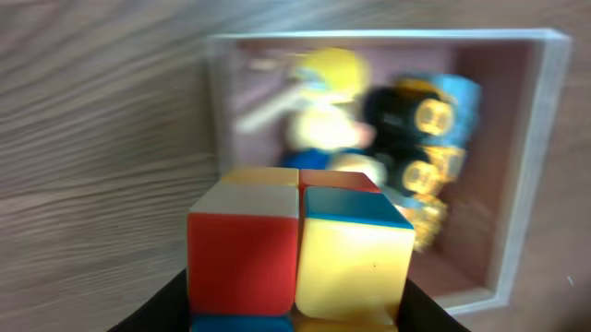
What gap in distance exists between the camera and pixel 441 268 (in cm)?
26.4

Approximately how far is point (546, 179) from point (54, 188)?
18.32 inches

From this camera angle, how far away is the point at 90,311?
0.877 feet

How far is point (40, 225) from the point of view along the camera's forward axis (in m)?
0.24

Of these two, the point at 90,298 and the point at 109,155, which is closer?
the point at 109,155

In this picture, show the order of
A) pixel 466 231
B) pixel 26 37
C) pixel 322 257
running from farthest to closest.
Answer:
1. pixel 466 231
2. pixel 26 37
3. pixel 322 257

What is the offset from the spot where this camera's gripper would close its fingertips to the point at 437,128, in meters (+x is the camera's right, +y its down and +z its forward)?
(0.097, -0.060, 0.110)

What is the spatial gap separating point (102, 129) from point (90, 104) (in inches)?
0.76

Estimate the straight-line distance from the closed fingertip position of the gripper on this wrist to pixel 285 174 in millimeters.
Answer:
32

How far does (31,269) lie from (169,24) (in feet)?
0.76

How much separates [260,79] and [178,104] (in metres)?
0.07

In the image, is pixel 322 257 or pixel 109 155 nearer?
pixel 322 257

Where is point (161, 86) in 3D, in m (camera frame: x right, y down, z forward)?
(-0.102, -0.061, 0.224)

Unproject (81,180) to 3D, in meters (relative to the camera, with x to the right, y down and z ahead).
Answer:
(-0.169, 0.010, 0.233)

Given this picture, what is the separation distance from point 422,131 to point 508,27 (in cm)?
15.2

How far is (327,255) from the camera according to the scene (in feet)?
0.22

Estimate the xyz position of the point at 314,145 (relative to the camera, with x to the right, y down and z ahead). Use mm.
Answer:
(12, -15, 206)

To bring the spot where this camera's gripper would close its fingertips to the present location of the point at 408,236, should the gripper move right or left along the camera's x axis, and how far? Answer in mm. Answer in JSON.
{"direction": "right", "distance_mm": 26}

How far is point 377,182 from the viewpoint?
0.22m

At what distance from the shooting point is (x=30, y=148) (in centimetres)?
22.0

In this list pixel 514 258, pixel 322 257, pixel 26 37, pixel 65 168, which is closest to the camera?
pixel 322 257

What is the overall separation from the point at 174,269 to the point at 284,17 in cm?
23.4

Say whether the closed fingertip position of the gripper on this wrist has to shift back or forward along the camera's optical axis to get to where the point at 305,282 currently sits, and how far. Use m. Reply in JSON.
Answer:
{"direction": "back", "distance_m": 0.026}

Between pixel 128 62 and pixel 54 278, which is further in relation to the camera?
pixel 54 278

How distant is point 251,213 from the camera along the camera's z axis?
0.219ft

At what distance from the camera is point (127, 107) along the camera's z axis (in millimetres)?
224

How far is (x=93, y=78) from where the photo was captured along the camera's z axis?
0.21 metres
